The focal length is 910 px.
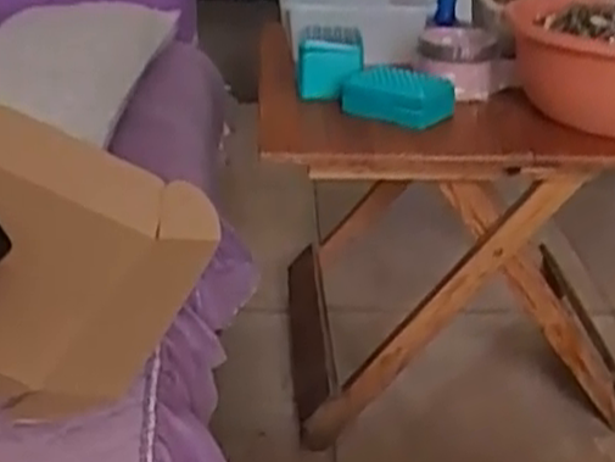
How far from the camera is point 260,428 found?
1444mm

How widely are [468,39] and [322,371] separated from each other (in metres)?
0.574

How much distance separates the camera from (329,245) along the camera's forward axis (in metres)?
1.731

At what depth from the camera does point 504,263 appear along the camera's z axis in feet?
4.025

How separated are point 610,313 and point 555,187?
636 mm

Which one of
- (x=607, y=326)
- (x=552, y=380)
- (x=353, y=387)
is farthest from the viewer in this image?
(x=607, y=326)

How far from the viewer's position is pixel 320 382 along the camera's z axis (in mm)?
1433

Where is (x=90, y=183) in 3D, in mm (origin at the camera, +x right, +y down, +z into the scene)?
(-235, -52, 1020)

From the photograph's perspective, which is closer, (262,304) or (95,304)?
(95,304)

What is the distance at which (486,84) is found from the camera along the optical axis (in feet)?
3.936

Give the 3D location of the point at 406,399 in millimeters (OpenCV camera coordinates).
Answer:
(167, 286, 1543)

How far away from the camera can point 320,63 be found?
3.797 ft

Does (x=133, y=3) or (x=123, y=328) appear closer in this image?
(x=123, y=328)

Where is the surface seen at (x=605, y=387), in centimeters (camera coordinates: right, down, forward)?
(46.3, 24.2, 138.4)

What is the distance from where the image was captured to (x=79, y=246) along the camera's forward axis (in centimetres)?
106.9

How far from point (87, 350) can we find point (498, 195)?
553 mm

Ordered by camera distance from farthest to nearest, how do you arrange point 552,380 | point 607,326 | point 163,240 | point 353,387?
point 607,326, point 552,380, point 353,387, point 163,240

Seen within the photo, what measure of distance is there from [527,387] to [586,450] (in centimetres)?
14.4

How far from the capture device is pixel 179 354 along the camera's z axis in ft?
3.052

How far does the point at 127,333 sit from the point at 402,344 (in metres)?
0.398

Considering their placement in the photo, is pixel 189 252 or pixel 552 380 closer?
pixel 189 252

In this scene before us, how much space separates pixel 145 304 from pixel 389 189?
2.002 ft

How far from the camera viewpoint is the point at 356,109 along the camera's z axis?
1137mm
